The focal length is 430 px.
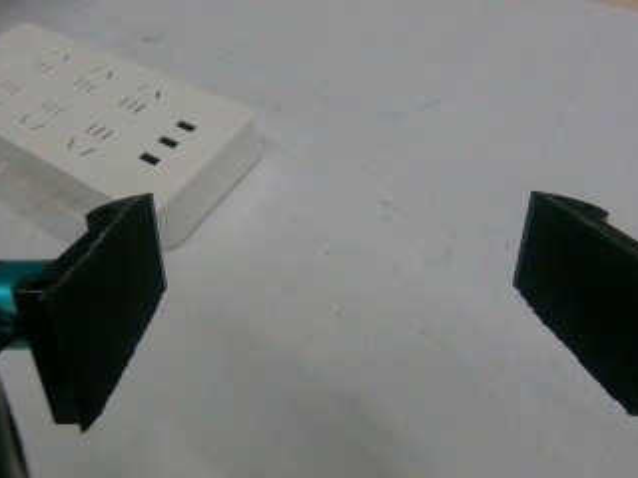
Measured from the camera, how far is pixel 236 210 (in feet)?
0.768

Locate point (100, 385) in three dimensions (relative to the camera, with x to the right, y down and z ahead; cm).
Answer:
(-3.9, 2.6, 7.6)

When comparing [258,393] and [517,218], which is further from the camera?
[517,218]

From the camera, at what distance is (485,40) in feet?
1.041

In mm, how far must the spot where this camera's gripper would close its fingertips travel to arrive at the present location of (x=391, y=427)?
90

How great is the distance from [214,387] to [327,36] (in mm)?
267

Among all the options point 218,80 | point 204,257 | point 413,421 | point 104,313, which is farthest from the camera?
point 218,80

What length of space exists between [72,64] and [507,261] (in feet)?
0.927

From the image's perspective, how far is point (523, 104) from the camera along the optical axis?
275 millimetres

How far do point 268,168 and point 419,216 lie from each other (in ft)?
0.296

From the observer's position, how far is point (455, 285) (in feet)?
0.667

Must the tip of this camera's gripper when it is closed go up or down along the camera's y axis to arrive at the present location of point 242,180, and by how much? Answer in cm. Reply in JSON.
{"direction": "up", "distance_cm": 4.0}

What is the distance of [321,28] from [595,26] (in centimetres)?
20.0

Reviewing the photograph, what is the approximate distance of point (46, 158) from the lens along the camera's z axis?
222mm

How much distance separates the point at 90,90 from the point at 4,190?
7.8 cm

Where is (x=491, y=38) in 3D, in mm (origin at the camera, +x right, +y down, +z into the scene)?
(125, -146, 318)

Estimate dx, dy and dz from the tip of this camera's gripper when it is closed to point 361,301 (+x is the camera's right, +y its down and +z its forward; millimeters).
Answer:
(15, 23, 88)

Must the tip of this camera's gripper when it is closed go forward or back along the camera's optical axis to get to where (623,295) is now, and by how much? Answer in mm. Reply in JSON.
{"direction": "back", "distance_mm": 36}

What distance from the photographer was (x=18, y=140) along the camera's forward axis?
0.231 metres

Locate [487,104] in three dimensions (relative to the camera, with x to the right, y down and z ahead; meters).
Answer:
(0.106, -0.085, 0.276)

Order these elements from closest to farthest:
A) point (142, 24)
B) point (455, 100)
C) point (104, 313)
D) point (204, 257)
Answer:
point (104, 313) < point (204, 257) < point (455, 100) < point (142, 24)

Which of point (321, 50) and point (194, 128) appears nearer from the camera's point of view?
point (194, 128)

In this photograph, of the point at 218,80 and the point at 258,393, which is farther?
the point at 218,80

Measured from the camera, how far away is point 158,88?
0.251 m

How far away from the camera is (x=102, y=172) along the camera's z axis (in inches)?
8.41

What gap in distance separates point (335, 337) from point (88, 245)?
5.18 inches

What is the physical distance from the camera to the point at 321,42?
0.324 metres
